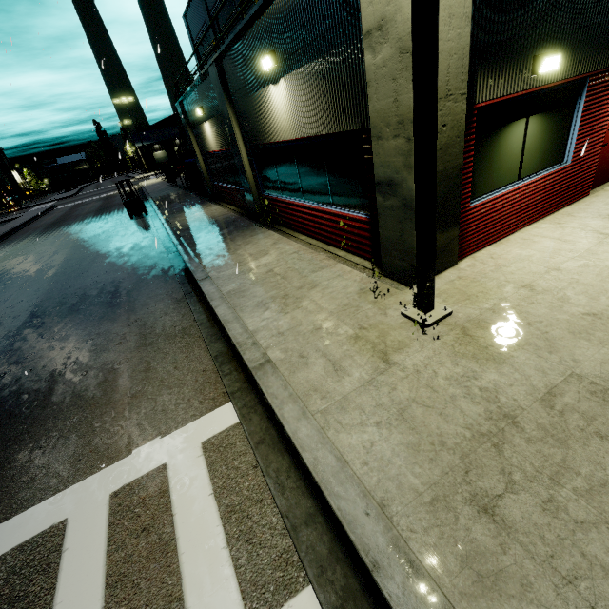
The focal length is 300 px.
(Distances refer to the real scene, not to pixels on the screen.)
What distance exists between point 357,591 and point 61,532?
10.0ft

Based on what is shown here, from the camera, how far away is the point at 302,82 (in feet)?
20.4

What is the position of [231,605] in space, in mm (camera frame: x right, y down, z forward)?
(-568, 2349, 2375)

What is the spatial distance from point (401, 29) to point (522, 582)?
17.9ft

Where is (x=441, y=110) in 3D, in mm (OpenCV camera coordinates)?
(1867, -2648, 4164)

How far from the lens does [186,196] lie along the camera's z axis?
843 inches

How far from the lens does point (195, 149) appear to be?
16.8 m

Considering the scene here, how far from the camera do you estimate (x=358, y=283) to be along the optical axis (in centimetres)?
578

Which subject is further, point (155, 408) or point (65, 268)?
point (65, 268)

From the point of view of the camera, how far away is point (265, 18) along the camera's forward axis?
21.2 feet

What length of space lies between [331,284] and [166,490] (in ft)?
13.4

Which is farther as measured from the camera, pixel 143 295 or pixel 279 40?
pixel 143 295

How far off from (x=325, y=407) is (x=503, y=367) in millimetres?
2056

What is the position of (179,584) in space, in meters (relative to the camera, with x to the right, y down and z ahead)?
(-1.05, 2.35, 2.56)

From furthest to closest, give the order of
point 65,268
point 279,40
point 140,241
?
point 140,241 > point 65,268 > point 279,40

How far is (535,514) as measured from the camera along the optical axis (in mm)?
2256

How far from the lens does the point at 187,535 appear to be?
113 inches

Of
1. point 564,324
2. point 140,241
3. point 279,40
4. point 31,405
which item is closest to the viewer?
point 564,324

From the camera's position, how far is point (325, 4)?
4.86m

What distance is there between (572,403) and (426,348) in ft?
4.82

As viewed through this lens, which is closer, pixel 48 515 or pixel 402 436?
pixel 402 436

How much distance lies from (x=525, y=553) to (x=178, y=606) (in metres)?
2.65

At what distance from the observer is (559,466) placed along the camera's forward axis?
248 centimetres
